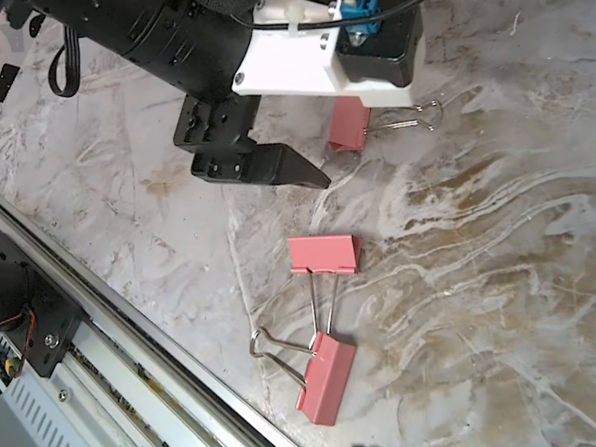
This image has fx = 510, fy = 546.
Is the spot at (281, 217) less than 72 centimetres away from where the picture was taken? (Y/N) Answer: Y
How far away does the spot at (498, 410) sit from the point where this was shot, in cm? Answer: Around 30.6 centimetres.
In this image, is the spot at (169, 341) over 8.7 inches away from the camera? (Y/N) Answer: Y
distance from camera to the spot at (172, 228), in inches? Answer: Depth: 18.1 inches.
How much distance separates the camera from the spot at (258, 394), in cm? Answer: The camera is 37.9 centimetres from the spot at (258, 394).
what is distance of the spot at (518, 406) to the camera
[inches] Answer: It's roughly 11.9 inches from the lens.
